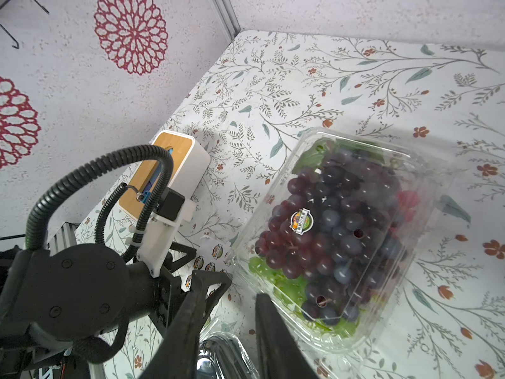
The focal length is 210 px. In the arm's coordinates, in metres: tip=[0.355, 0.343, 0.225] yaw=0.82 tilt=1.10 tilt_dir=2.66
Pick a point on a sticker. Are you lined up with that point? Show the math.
Sticker: pixel (302, 221)
Where the gripper would land if lowered straight down: (303, 322)
Error right in the image ≈ 0.024 m
Error up in the image ≈ 0.077 m
Image right, in the arm's axes = (cos(yaw), sin(yaw)) = (cos(0.82), sin(0.82)) = (0.682, 0.731)
Image up, in the arm's axes = (-sin(yaw), cos(yaw)) = (-0.731, 0.682)
Move = error right · image right + error up · image up = 0.024 · (0.682, 0.731) + 0.077 · (-0.731, 0.682) = (-0.040, 0.070) m
New position = tip + move = (0.355, 0.343) + (-0.040, 0.070) = (0.315, 0.413) m
Distance to move = √((-0.040)² + 0.070²) = 0.081 m
Lined up (within 0.02 m)? 0.081 ≥ 0.02, so no
